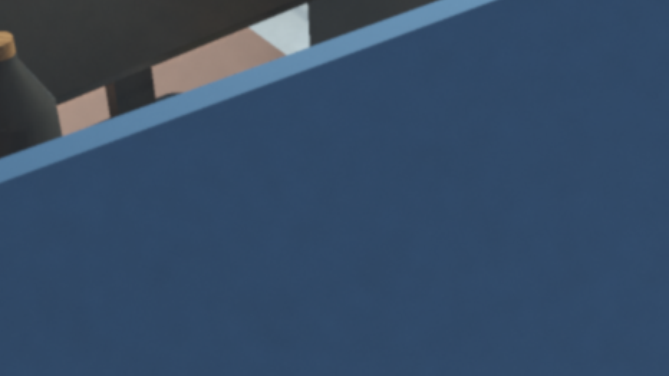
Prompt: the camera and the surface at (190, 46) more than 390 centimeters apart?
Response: No

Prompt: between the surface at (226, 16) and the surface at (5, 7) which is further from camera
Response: The surface at (226, 16)

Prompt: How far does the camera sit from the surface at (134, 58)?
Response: 156 centimeters

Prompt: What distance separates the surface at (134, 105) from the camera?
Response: 160 centimeters

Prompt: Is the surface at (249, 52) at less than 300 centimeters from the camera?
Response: Yes

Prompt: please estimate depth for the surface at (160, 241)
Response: 70 centimeters

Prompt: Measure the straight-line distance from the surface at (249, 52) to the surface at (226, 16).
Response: 22 centimeters

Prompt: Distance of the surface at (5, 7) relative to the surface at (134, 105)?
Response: 24 centimeters

